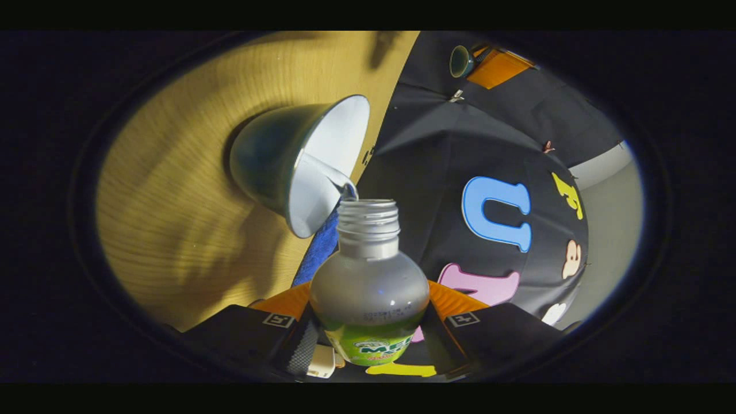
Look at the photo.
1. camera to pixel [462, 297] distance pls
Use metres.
0.094 m
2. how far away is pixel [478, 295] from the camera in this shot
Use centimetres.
38.8 cm
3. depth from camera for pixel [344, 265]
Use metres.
0.090 m
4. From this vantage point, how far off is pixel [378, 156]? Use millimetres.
641 mm
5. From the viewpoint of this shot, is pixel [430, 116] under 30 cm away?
no
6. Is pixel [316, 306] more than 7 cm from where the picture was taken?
yes
